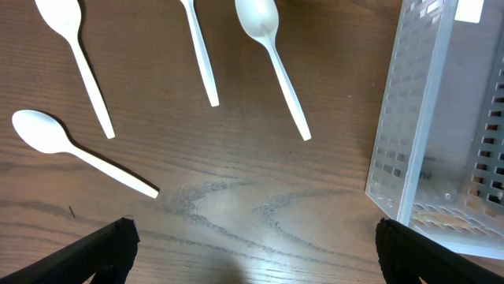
Along the gripper's forward direction, how far do the fingertips have left to the white plastic spoon @ [39, 128]?
A) 32 centimetres
B) 17 centimetres
Answer: B) 17 centimetres
Sideways distance, fingertips to the white container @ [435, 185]?
A) 20 centimetres to the left
B) 20 centimetres to the right
Answer: B) 20 centimetres to the right
Does the TCP fall short of the white container after 30 centimetres along its heading?
A) No
B) Yes
Answer: A) No
Does the white plastic spoon @ [39, 128] sit on the left-hand side of the gripper in this picture?
A) No
B) Yes
Answer: B) Yes
